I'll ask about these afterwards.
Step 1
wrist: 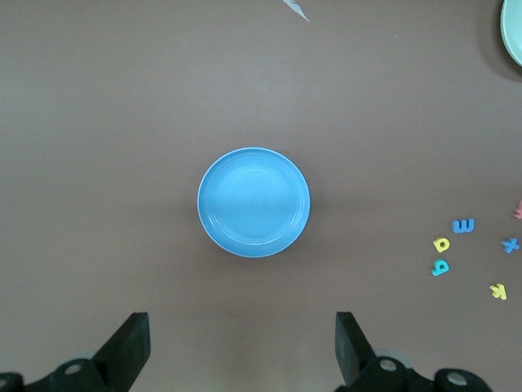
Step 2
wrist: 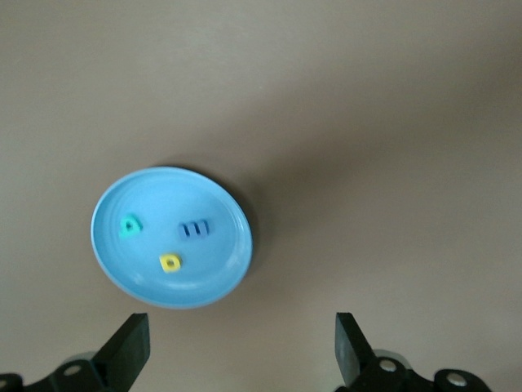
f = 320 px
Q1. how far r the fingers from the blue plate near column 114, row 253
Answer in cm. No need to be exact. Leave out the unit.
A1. 31

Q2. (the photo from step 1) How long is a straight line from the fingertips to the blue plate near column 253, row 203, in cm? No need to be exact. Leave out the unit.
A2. 41

